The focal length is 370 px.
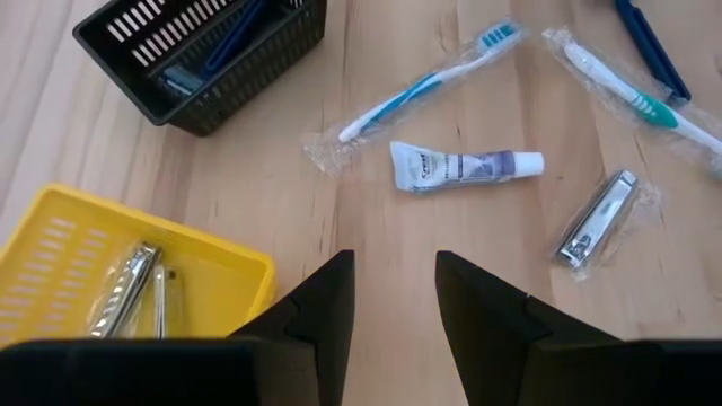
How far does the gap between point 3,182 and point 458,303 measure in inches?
14.19

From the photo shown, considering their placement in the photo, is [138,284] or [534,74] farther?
[534,74]

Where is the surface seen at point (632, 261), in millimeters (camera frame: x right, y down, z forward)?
(170, 35, 229)

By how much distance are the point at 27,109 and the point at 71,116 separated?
41mm

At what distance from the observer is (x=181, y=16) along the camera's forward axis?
0.289m

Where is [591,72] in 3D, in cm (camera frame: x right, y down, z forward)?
(16.7, -9.8, 26.5)

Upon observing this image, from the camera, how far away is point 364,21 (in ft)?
0.987

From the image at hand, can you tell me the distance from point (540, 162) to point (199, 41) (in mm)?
282

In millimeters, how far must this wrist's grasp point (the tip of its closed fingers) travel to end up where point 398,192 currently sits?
148

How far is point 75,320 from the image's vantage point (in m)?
0.237

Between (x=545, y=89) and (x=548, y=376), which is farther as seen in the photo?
(x=545, y=89)

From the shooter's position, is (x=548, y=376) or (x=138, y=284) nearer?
(x=548, y=376)

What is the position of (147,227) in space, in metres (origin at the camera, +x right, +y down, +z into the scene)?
(-0.126, 0.012, 0.211)

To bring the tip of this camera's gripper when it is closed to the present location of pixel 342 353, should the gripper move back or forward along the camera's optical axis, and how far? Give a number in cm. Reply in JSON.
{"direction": "back", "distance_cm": 2.5}

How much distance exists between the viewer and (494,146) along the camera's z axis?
0.259 metres

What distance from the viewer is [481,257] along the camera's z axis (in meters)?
0.237

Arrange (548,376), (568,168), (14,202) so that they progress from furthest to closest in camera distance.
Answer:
(14,202), (568,168), (548,376)

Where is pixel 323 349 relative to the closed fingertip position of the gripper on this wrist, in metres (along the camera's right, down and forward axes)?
(-0.017, 0.006, -0.044)

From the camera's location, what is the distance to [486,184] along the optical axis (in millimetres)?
251

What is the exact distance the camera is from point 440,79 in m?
0.269

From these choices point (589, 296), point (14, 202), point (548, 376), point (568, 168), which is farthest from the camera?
point (14, 202)

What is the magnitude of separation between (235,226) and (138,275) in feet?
0.224

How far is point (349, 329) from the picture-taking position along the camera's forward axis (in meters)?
0.093

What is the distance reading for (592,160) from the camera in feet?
0.824

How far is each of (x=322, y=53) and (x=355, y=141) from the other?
8.5 cm

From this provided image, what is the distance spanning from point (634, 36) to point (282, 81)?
0.273m

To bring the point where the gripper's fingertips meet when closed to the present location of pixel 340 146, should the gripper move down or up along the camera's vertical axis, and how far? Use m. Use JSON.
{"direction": "up", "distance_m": 0.063}
